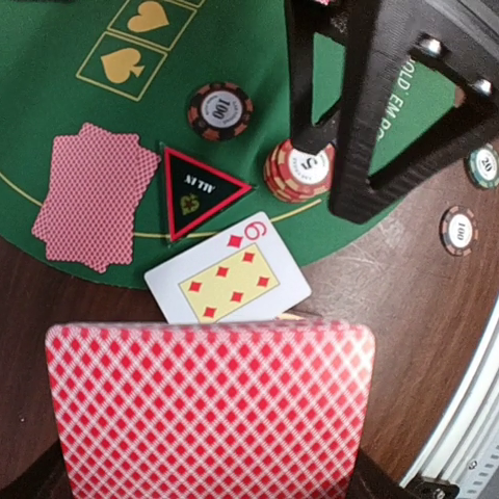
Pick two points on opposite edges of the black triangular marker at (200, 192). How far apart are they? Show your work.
Physical size ≈ 5.2 cm
Edges: (166, 195), (249, 190)
Size in pixels = √((249 - 166)² + (195 - 190)²) = 83 px
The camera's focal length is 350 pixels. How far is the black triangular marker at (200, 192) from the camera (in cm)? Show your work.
Depth = focal length × physical size / size in pixels = 350 × 5.2 / 83 = 21.9 cm
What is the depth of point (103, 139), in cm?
22.5
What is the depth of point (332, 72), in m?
0.219
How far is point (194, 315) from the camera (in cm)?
21.1
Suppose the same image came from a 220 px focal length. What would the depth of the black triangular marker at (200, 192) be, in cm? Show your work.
Depth = focal length × physical size / size in pixels = 220 × 5.2 / 83 = 13.8 cm
